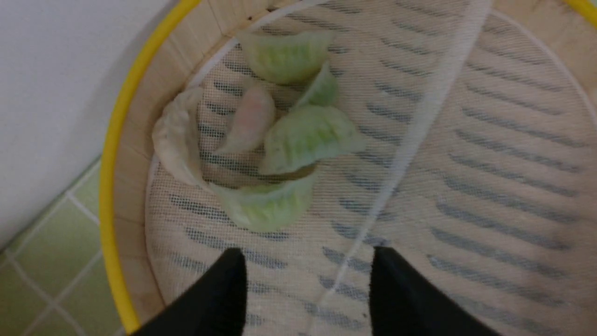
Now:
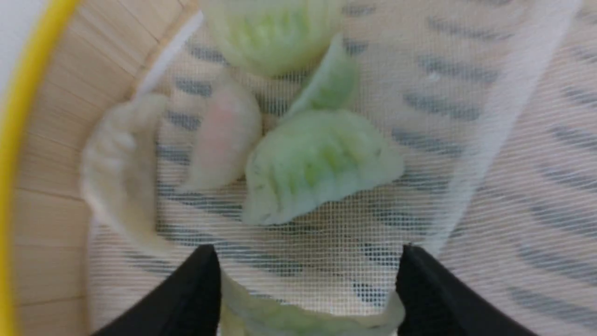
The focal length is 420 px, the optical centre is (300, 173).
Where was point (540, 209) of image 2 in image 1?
[449, 178]
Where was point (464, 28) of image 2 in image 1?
[403, 65]
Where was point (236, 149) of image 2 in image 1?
[257, 128]
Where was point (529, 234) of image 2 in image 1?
[441, 193]
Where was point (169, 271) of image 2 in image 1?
[204, 209]
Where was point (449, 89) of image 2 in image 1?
[394, 102]
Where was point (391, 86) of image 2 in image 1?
[357, 98]
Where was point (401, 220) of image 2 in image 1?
[363, 181]
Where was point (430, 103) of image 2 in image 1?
[382, 110]
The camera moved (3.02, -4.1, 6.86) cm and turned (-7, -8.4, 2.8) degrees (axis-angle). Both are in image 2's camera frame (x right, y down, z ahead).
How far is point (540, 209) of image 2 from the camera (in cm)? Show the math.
In image 1: (449, 178)
Lens distortion: small
With the camera's turn undone = (449, 178) rotated by (7, 8.4, -2.8) degrees = (523, 116)
Shift in y = 116 − 209 = -93 px
Pixels from centre = 116 − 173 = -57 px
Depth = (focal length × move down − pixels from centre × move ahead) ÷ shift = (420 × (-4.1) − (-57) × 6.86) ÷ (-93) = (-1722 − (-391.02)) ÷ (-93) = -1330.98 ÷ (-93) = 14.3 cm
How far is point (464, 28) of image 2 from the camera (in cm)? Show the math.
In image 1: (403, 65)
Lens distortion: small
With the camera's turn undone = (403, 65) rotated by (7, 8.4, -2.8) degrees = (470, -6)
Shift in y = -6 − 28 = -34 px
Pixels from centre = -6 − 173 = -179 px
Depth = (focal length × move down − pixels from centre × move ahead) ÷ shift = (420 × (-4.1) − (-179) × 6.86) ÷ (-34) = (-1722 − (-1227.94)) ÷ (-34) = -494.06 ÷ (-34) = 14.5 cm
